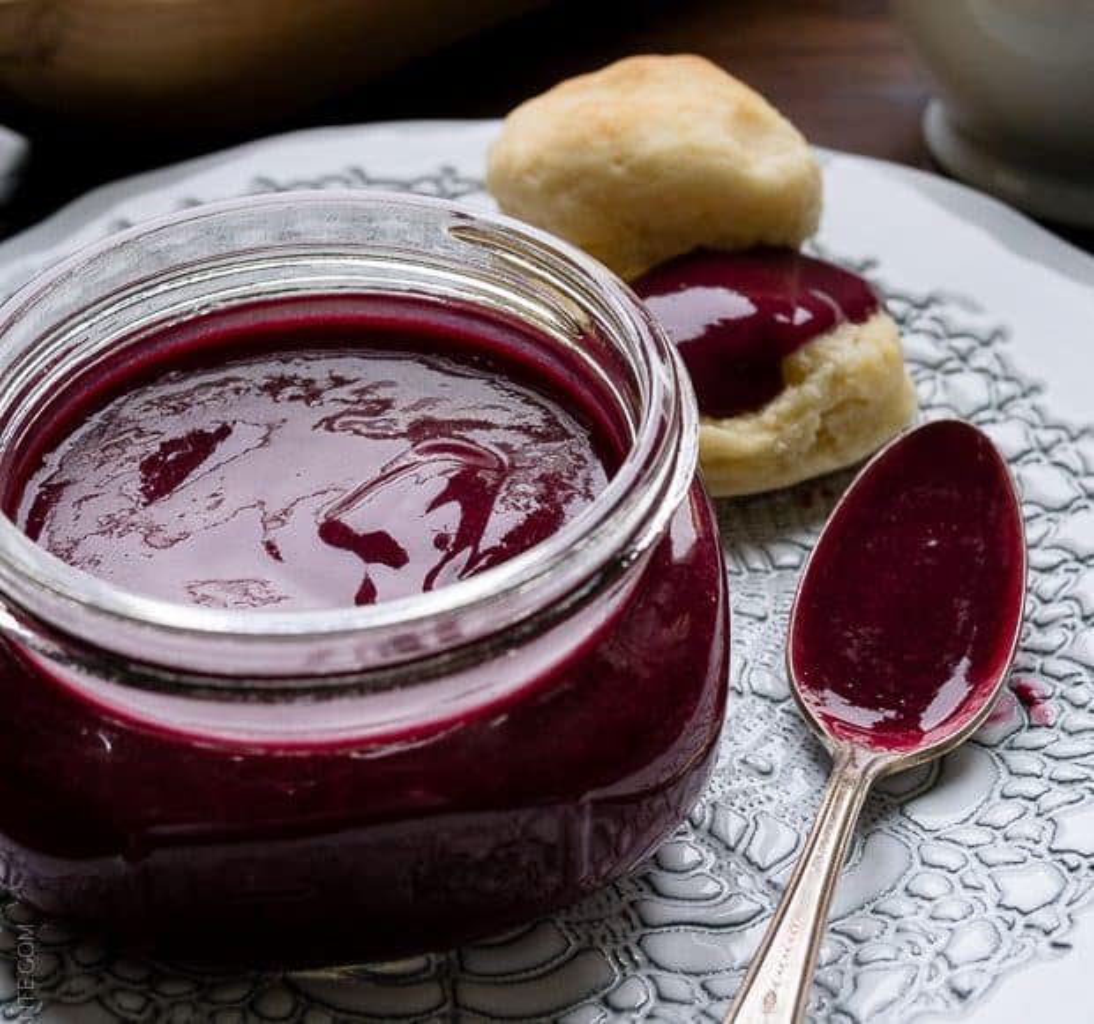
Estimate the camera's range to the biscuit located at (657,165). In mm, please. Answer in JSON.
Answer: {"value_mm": 377}
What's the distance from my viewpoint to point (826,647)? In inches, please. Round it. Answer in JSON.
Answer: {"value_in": 13}
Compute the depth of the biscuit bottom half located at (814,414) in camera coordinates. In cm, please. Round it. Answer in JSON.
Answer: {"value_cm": 37}
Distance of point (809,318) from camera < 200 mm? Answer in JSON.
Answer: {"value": false}
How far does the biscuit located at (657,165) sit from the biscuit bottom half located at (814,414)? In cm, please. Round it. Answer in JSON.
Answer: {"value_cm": 4}
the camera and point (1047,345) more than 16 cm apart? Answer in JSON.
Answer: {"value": true}
